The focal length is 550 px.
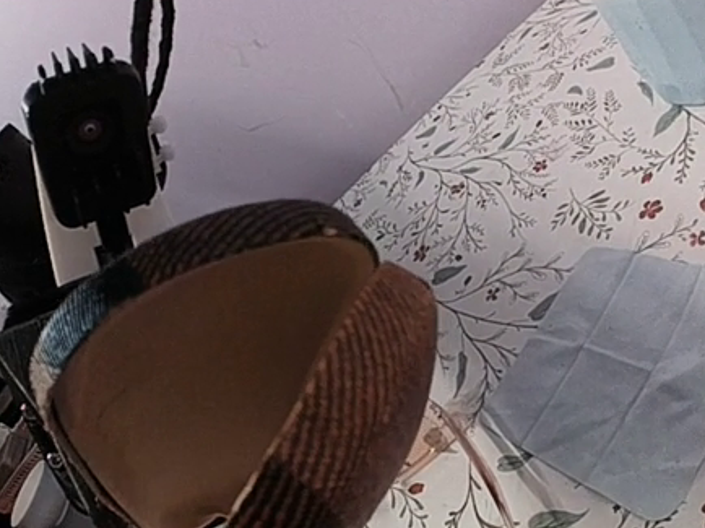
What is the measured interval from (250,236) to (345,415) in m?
0.027

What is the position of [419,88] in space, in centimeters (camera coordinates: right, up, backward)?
(9.2, 24.1, -73.3)

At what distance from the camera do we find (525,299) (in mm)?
352

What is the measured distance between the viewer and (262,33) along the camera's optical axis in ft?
2.142

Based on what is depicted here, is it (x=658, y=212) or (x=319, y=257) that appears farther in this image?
(x=658, y=212)

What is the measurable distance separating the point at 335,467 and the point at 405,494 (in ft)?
0.897

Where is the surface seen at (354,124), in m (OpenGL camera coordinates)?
(0.004, 0.188, -0.732)

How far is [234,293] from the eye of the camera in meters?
0.071

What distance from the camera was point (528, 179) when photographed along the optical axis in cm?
43.3

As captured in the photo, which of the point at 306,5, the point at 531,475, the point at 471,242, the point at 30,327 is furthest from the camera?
the point at 306,5

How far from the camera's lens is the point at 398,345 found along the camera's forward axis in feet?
0.257

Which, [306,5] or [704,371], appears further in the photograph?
[306,5]

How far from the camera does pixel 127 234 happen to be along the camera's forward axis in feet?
0.618

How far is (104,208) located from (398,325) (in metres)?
0.124

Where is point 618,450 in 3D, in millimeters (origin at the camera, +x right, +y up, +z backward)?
(130, -88, -238)

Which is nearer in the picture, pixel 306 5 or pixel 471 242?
pixel 471 242

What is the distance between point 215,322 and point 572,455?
241 mm

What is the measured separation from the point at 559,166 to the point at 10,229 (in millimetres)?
377

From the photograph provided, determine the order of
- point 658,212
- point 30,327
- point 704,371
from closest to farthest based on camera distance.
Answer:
point 30,327 < point 704,371 < point 658,212

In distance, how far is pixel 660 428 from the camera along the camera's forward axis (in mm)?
228

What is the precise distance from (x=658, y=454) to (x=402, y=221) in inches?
13.90

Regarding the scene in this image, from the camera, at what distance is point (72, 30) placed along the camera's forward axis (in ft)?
1.922

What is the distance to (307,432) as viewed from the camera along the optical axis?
0.069m
